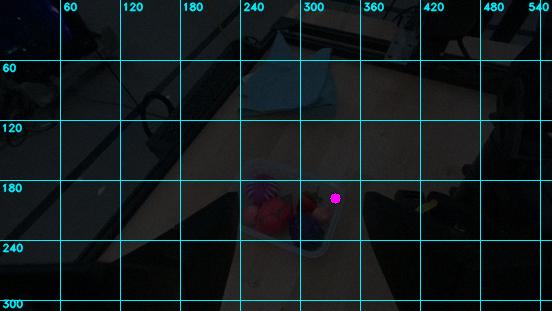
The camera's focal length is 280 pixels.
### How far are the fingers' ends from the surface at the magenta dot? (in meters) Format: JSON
{"value_m": 0.351}

